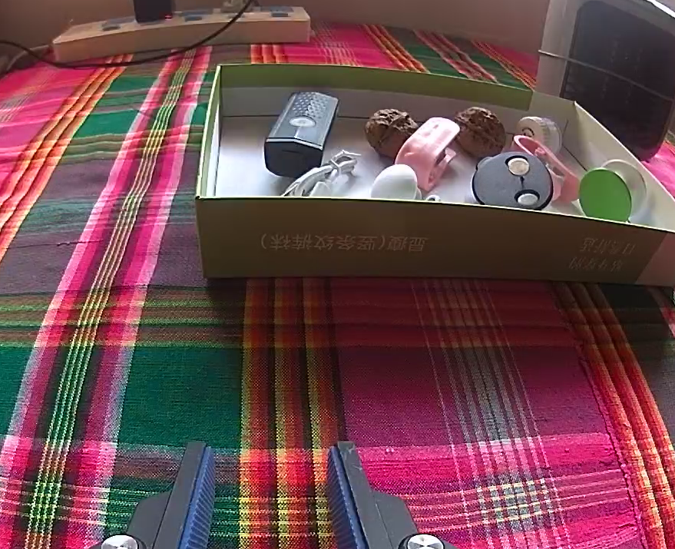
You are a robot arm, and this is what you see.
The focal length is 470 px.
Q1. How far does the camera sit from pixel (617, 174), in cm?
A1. 22.7 centimeters or so.

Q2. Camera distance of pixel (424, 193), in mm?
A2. Around 229 millimeters.

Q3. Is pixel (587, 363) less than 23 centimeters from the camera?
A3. Yes.

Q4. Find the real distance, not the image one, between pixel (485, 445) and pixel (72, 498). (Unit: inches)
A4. Looks like 4.8 inches.

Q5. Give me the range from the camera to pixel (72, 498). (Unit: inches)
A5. Around 4.1 inches.

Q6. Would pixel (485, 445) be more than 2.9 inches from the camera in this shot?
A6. Yes.

